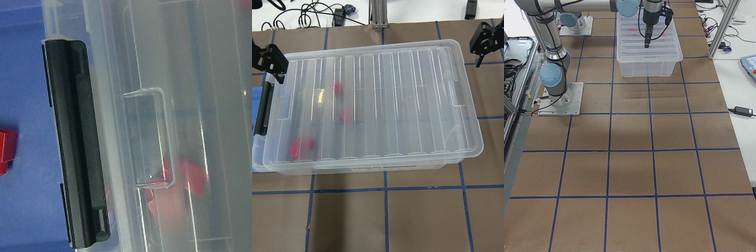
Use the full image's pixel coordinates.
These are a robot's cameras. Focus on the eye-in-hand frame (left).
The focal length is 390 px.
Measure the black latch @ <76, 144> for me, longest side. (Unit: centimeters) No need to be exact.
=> 17
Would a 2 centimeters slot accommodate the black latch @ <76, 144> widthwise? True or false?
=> false
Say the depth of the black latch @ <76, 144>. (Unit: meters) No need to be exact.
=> 0.33
